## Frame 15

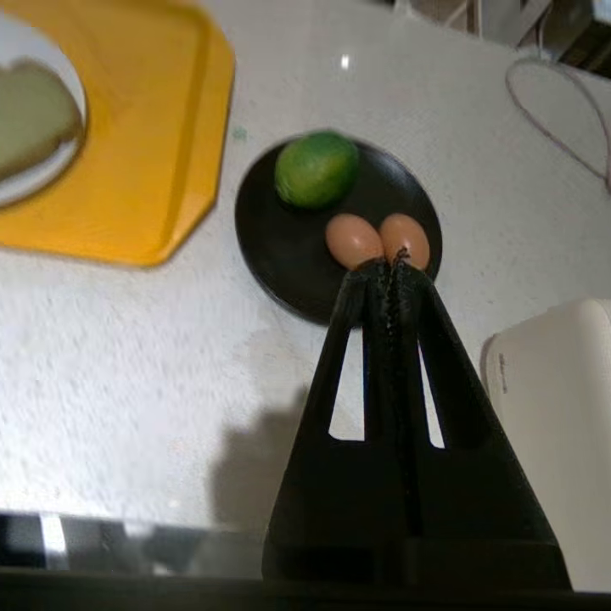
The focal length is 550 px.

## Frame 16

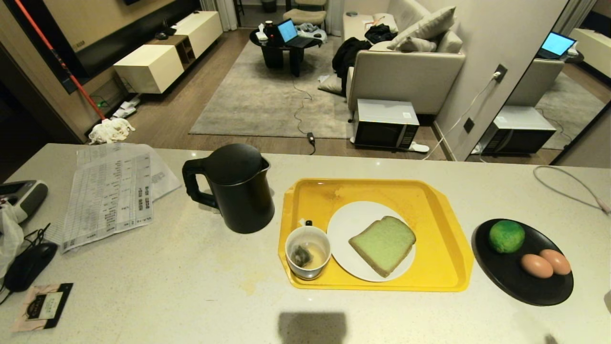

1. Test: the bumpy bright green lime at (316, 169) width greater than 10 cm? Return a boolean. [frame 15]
false
